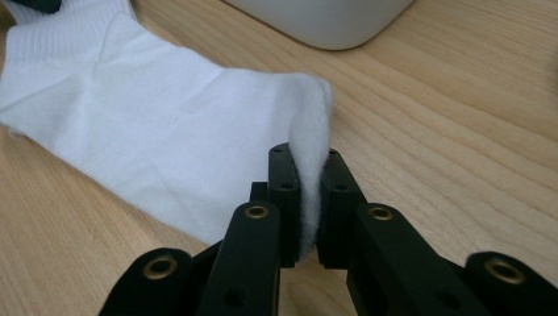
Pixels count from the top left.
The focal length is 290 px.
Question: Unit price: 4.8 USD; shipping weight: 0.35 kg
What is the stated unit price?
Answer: 4.8 USD

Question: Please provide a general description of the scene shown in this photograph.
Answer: A black gripper with brass-coloured fasteners is pinching the end of a white sock. The sock extends towards the upper left across a light wood-grain surface. Part of a smooth, pale grey object with a rounded edge is visible at the top of the picture.

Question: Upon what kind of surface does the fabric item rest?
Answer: A light wood-grain surface

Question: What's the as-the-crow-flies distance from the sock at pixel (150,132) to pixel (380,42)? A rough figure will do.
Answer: 128 mm

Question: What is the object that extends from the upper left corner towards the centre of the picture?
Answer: A white sock

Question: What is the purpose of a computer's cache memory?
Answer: Cache memory stores frequently used data so that the processor can access it more quickly.

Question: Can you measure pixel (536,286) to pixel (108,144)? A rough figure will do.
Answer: 146 mm

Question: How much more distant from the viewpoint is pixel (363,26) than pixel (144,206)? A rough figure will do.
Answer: 36 mm

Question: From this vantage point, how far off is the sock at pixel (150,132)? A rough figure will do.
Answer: 126 mm

